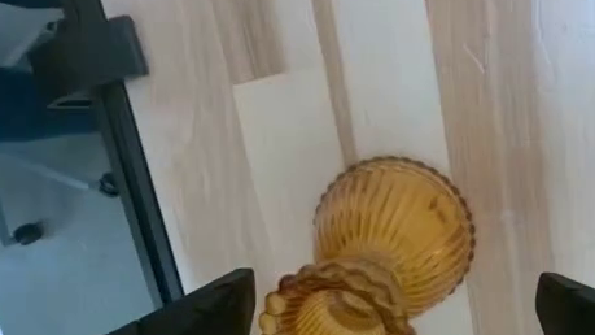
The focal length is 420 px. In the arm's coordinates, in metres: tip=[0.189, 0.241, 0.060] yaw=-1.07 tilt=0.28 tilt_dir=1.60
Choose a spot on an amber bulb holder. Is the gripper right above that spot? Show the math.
Amber bulb holder: at (393, 221)
Going straight down, the gripper lands at: (412, 252)
Offset right in the image ≈ -0.008 m
Offset up in the image ≈ 0.008 m
Image right, in the arm's axes = (cos(yaw), sin(yaw)) = (cos(-1.07), sin(-1.07)) = (0.480, -0.877)
Image up, in the arm's axes = (-sin(yaw), cos(yaw)) = (0.877, 0.480)
Move = offset right × image right + offset up × image up = -0.008 × (0.480, -0.877) + 0.008 × (0.877, 0.480) = (0.003, 0.011) m
Goal = tip + move = (0.189, 0.241) + (0.003, 0.011) = (0.192, 0.252) m
Length of the move = √(0.003² + 0.011²) = 0.011 m
Lined up (within 0.02 m)? 0.011 < 0.02, so yes
